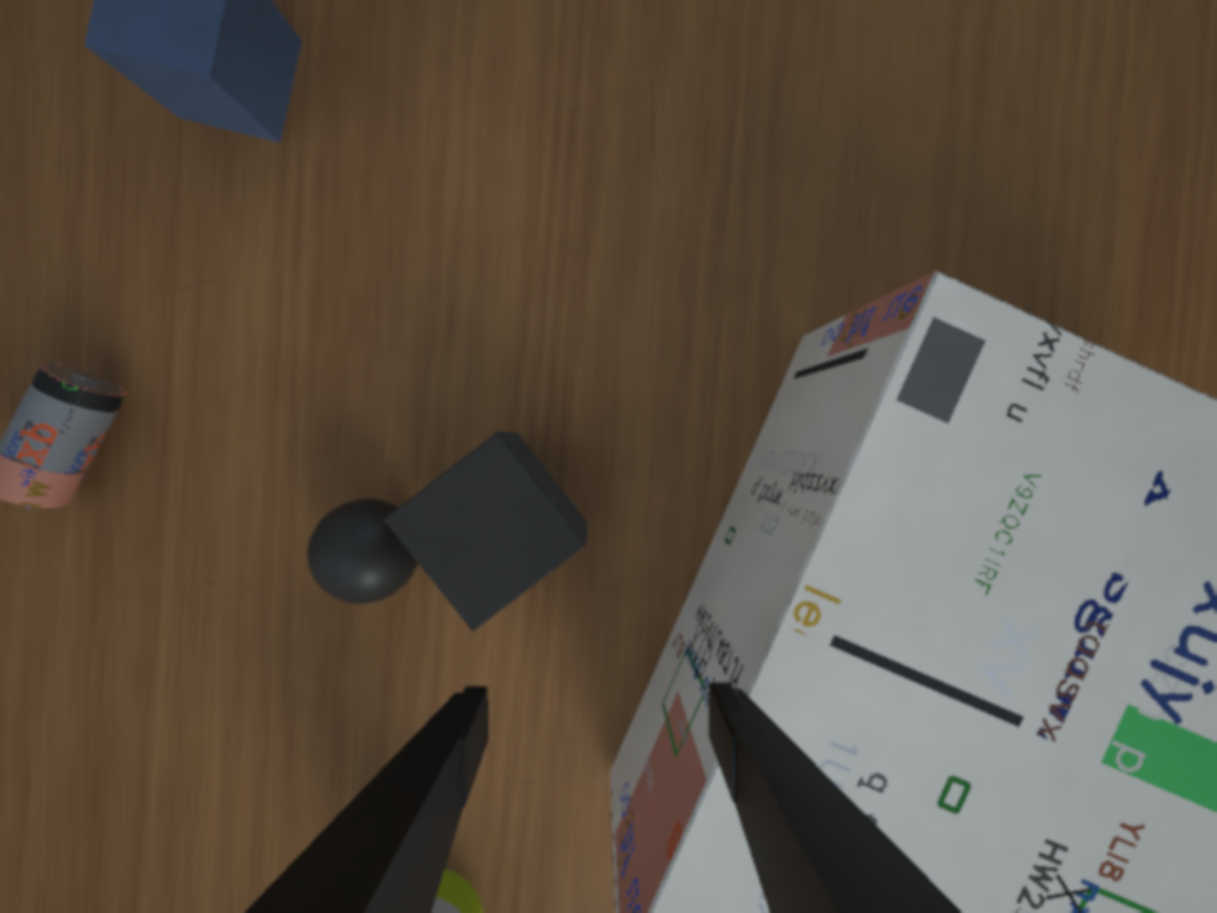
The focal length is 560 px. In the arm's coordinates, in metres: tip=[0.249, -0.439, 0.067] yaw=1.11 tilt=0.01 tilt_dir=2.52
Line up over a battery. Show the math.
Battery: pixel (56, 436)
Spot straight below the gripper: (597, 596)
Gap right in the picture ~ -0.201 m
Gap up in the picture ~ 0.069 m
Picture right, in the arm's axes = (cos(yaw), sin(yaw)) = (cos(1.11), sin(1.11)) = (0.445, 0.896)
Picture up, in the arm's axes = (-sin(yaw), cos(yaw)) = (-0.896, 0.445)
Move = gap right * picture right + gap up * picture up = -0.201 * (0.445, 0.896) + 0.069 * (-0.896, 0.445) = (-0.151, -0.149) m
New position = tip + move = (0.249, -0.439) + (-0.151, -0.149) = (0.098, -0.588) m
Length of the move = sqrt((-0.151)**2 + (-0.149)**2) = 0.212 m
Lined up before moving (within 0.02 m)? 0.212 >= 0.02, so no
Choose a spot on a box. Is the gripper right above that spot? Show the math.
Box: pixel (955, 621)
Spot straight below the gripper: (597, 596)
Gap right in the picture ~ 0.093 m
Gap up in the picture ~ 0.018 m, after correcting for the viewing angle (in raw pixels, the point is below the landing spot)
Picture right, in the arm's axes = (cos(yaw), sin(yaw)) = (cos(1.11), sin(1.11)) = (0.445, 0.896)
Picture up, in the arm's axes = (-sin(yaw), cos(yaw)) = (-0.896, 0.445)
Move = gap right * picture right + gap up * picture up = 0.093 * (0.445, 0.896) + 0.018 * (-0.896, 0.445) = (0.025, 0.091) m
New position = tip + move = (0.249, -0.439) + (0.025, 0.091) = (0.274, -0.348) m
Length of the move = sqrt(0.025**2 + 0.091**2) = 0.094 m
Lined up (within 0.02 m)? 0.094 >= 0.02, so no
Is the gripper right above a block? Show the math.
Block: pixel (204, 58)
Spot straight below the gripper: (597, 596)
Gap right in the picture ~ -0.130 m
Gap up in the picture ~ 0.194 m
Picture right, in the arm's axes = (cos(yaw), sin(yaw)) = (cos(1.11), sin(1.11)) = (0.445, 0.896)
Picture up, in the arm's axes = (-sin(yaw), cos(yaw)) = (-0.896, 0.445)
Move = gap right * picture right + gap up * picture up = -0.130 * (0.445, 0.896) + 0.194 * (-0.896, 0.445) = (-0.232, -0.030) m
New position = tip + move = (0.249, -0.439) + (-0.232, -0.030) = (0.017, -0.469) m
Length of the move = sqrt((-0.232)**2 + (-0.030)**2) = 0.234 m
Lined up (within 0.02 m)? 0.234 >= 0.02, so no
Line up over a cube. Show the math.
Cube: pixel (489, 527)
Spot straight below the gripper: (597, 596)
Gap right in the picture ~ -0.036 m
Gap up in the picture ~ 0.037 m
Picture right, in the arm's axes = (cos(yaw), sin(yaw)) = (cos(1.11), sin(1.11)) = (0.445, 0.896)
Picture up, in the arm's axes = (-sin(yaw), cos(yaw)) = (-0.896, 0.445)
Move = gap right * picture right + gap up * picture up = -0.036 * (0.445, 0.896) + 0.037 * (-0.896, 0.445) = (-0.049, -0.016) m
New position = tip + move = (0.249, -0.439) + (-0.049, -0.016) = (0.200, -0.455) m
Length of the move = sqrt((-0.049)**2 + (-0.016)**2) = 0.052 m
Lined up before moving (within 0.02 m)? 0.052 >= 0.02, so no
